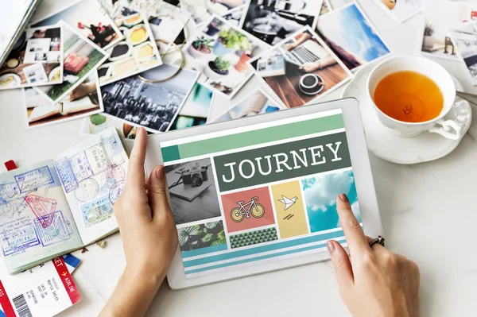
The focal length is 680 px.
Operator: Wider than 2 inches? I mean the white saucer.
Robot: Yes
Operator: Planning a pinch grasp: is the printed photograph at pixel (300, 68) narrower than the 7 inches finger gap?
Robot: Yes
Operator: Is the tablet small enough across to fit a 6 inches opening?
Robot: No
